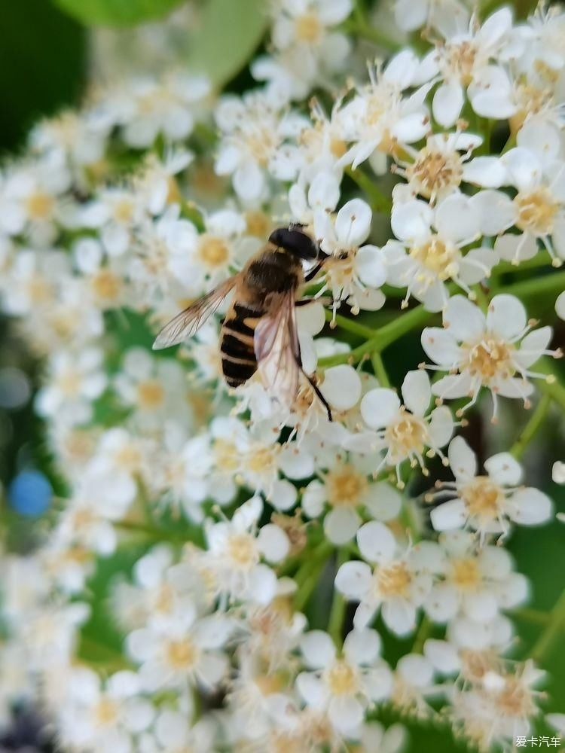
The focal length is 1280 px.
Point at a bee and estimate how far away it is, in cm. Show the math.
Location: (260, 315)
Endpoints: (233, 386), (294, 225)
Size in pixels = √((294 - 233)² + (386 - 225)²) = 172 px
Real size ≈ 1.1 cm
Depth = focal length · real size / size in pixels = 1280 · 1.1 / 172 = 8.2 cm
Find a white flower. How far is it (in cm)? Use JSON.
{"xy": [487, 349], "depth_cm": 7.9}
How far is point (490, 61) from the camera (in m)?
0.087
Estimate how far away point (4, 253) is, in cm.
11.5
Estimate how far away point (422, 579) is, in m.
0.086
